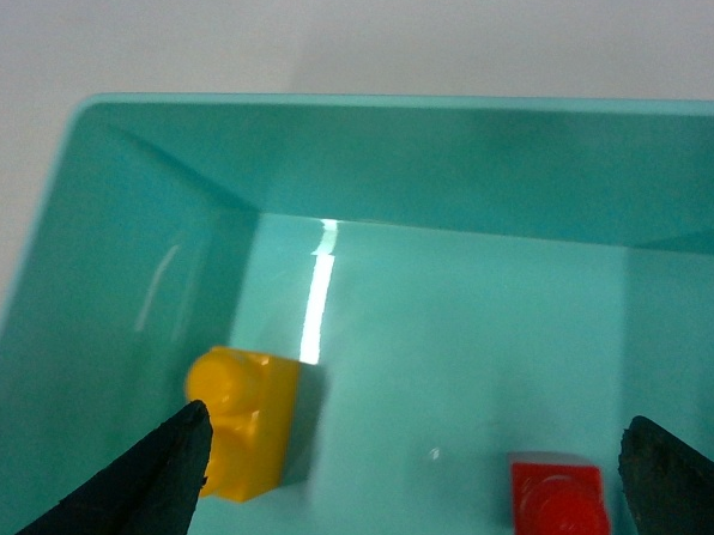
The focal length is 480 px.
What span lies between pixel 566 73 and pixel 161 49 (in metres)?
0.252

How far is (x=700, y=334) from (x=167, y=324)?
0.808 ft

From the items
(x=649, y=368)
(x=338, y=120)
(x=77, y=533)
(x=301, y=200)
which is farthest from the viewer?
(x=301, y=200)

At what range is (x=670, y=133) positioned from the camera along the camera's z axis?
14.1cm

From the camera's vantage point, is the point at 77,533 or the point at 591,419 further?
the point at 591,419

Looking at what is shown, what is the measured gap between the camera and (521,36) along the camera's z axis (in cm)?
25.8

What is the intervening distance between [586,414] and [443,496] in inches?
2.82

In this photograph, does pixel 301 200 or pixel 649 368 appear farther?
pixel 301 200

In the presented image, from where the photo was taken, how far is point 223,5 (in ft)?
1.034

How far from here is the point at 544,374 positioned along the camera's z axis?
21.2 cm

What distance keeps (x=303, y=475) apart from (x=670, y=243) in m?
0.196

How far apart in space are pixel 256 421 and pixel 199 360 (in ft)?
0.115

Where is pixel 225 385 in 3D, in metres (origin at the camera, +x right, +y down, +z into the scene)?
(-0.051, 0.047, 0.187)

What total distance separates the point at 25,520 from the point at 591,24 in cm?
34.3

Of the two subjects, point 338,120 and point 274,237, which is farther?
point 274,237

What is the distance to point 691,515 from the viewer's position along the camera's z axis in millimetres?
77

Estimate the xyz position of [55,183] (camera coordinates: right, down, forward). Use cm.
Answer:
(-11.6, -3.2, 18.5)

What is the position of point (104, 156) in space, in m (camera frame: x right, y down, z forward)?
(-0.104, -0.046, 0.199)

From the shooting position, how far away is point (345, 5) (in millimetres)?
291

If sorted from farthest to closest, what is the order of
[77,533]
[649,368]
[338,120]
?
[649,368], [338,120], [77,533]

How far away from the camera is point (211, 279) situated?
261 mm

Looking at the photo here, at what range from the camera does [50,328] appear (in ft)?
0.620

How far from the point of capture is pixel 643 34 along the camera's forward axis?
9.53 inches
